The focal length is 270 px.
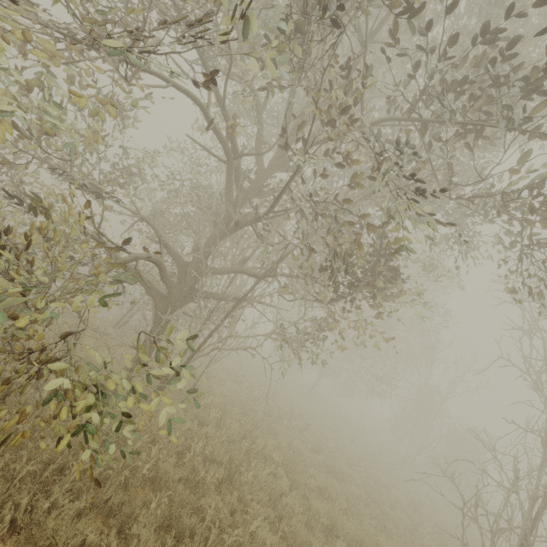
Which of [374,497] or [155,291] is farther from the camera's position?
[374,497]

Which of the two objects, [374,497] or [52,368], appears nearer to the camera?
[52,368]

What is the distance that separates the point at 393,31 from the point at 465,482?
98.0ft

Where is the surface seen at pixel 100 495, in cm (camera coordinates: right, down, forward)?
(-281, 360, 443)

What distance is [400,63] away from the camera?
7699 millimetres

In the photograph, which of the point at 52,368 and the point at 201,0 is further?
the point at 201,0

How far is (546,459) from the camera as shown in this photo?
6.05 meters

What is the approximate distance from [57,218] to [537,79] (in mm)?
7919

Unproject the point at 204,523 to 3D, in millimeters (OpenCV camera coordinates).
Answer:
(-1241, 4510, 4934)

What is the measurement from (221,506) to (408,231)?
6101 millimetres

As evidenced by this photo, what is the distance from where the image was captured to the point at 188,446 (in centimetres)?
683

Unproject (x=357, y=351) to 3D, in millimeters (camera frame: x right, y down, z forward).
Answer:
(6118, 5683, 19875)

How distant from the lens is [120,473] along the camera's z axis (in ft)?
14.9

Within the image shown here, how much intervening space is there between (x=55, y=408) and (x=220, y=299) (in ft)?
16.7

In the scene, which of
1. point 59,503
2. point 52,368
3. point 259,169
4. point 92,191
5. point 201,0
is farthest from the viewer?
point 259,169

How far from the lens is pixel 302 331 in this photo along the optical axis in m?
9.83

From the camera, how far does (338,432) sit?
18.0 meters

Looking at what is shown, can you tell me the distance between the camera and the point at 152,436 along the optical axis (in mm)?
6031

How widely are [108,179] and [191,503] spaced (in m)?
7.60

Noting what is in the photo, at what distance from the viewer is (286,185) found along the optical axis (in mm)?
5395

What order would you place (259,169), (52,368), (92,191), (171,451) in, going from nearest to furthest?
(52,368) → (92,191) → (171,451) → (259,169)

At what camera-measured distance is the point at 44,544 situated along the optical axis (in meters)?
3.09

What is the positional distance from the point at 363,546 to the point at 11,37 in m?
11.8
